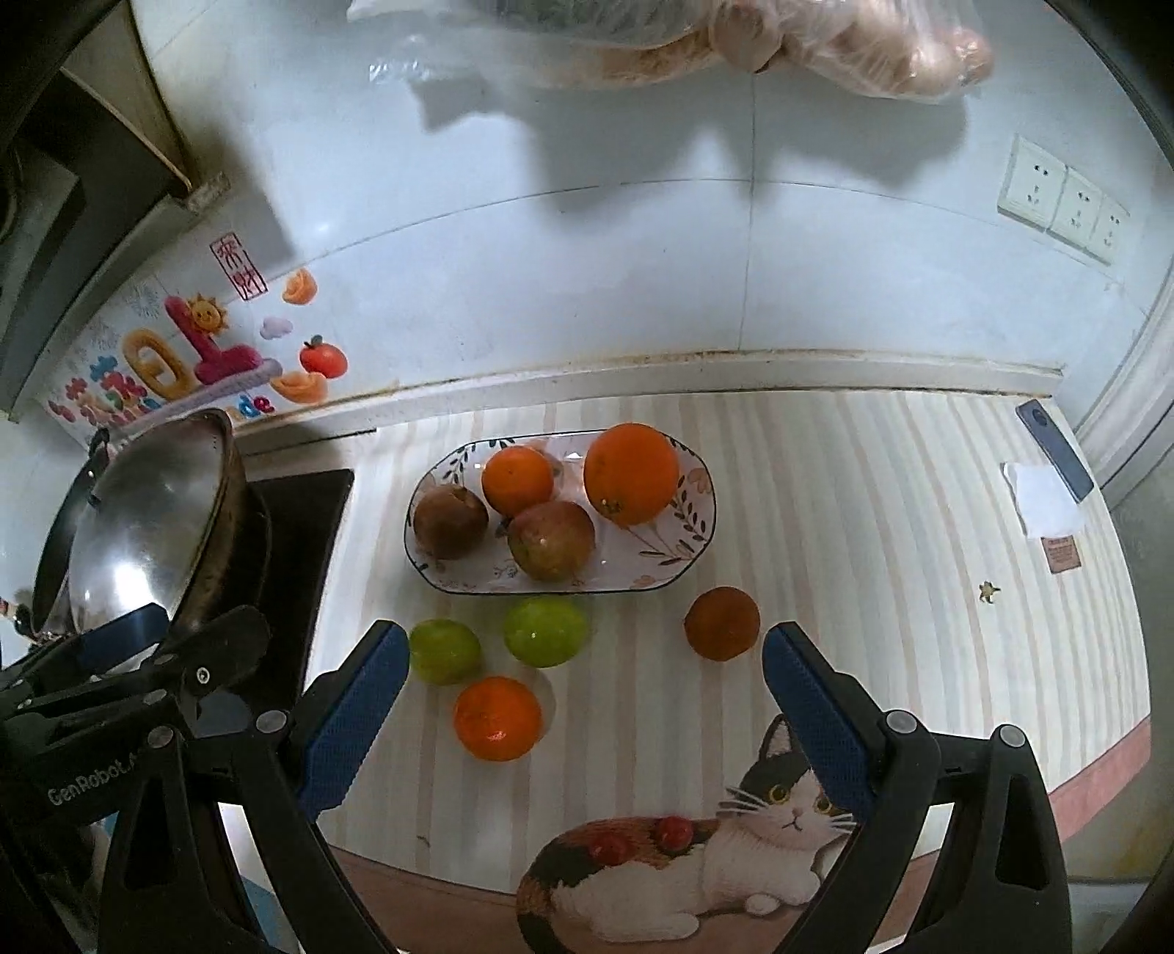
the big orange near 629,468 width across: 3.1 inches
